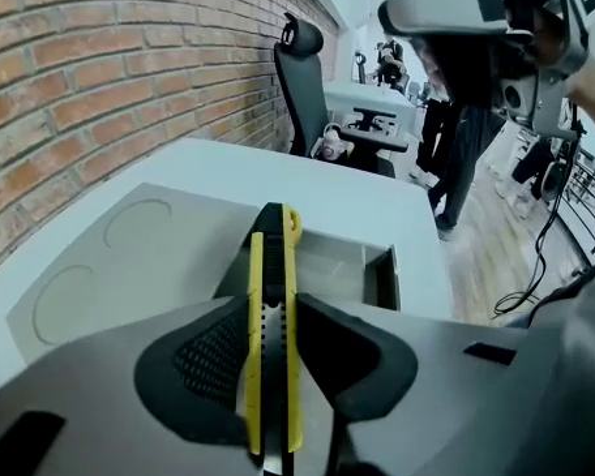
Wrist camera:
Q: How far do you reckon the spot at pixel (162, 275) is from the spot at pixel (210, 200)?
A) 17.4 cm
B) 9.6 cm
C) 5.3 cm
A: B
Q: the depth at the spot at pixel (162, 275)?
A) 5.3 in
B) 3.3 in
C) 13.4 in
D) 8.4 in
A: A
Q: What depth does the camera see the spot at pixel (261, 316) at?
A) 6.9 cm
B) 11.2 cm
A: B
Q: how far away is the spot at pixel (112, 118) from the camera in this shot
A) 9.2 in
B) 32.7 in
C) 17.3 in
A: A
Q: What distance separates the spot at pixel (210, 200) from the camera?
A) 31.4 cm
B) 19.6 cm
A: B
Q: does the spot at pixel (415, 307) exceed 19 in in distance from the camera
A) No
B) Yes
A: A
